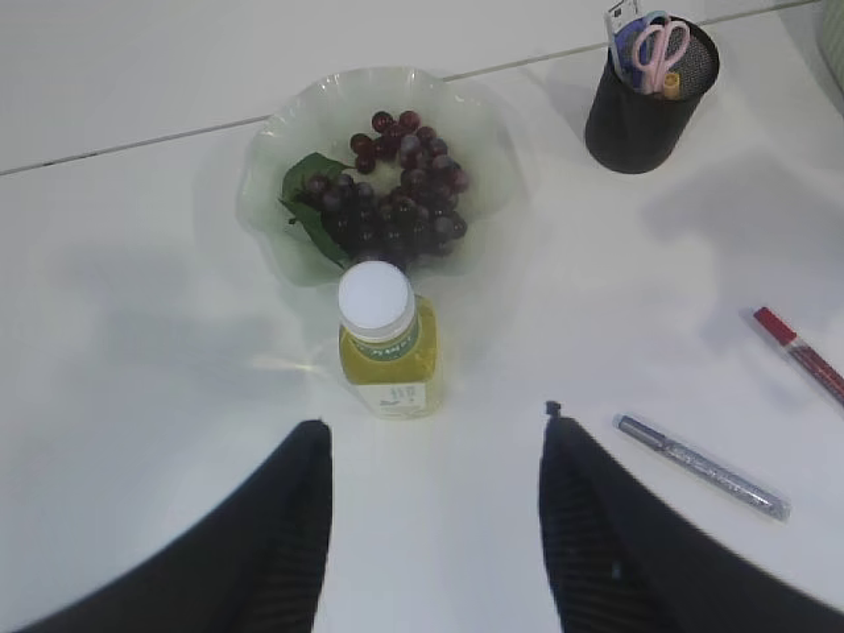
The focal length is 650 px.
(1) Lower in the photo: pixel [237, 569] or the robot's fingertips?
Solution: In the photo, pixel [237, 569] appears lower than the robot's fingertips.
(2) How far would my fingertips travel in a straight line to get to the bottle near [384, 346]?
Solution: The gap is 23.2 cm.
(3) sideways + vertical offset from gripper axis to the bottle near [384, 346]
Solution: You'd move 2.5 cm to the left and 7.9 cm down.
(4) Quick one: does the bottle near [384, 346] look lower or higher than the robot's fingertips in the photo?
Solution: In the photo, the bottle near [384, 346] appears higher than the robot's fingertips.
